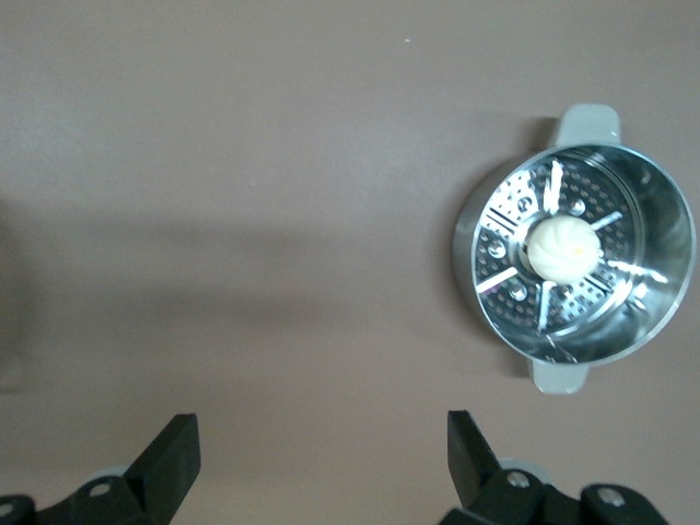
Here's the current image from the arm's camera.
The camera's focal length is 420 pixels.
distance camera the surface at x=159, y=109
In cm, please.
Approx. 46.5 cm
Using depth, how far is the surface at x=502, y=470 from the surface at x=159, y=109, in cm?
Approx. 49.1 cm
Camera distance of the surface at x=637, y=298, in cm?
Approx. 50.3 cm
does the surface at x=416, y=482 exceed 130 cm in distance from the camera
No
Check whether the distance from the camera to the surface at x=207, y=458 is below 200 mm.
No
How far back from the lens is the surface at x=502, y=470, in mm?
Approx. 108 mm
